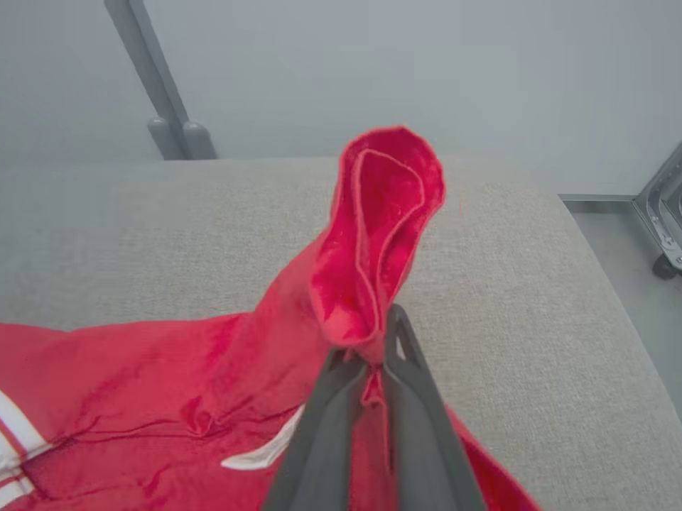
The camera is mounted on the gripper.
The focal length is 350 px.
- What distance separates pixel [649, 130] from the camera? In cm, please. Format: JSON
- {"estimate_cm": 62.6}
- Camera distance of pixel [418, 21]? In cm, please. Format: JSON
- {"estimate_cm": 51.5}
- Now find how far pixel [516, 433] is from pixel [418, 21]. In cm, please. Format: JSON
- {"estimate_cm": 54.4}
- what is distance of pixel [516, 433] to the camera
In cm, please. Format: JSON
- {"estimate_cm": 20.2}
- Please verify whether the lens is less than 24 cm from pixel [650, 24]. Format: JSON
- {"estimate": false}
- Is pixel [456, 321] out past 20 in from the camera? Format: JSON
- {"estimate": false}
